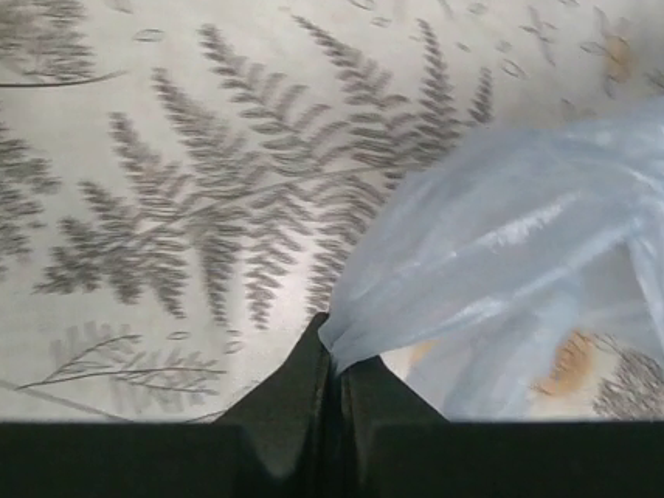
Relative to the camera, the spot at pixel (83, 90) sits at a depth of 18.7cm.
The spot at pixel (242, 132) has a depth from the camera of 20.2cm.
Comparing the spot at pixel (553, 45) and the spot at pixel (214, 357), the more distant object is the spot at pixel (553, 45).
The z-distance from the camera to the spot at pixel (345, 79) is 21.2cm.
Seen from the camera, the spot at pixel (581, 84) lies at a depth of 24.2cm.
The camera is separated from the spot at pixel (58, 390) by 18.9cm.
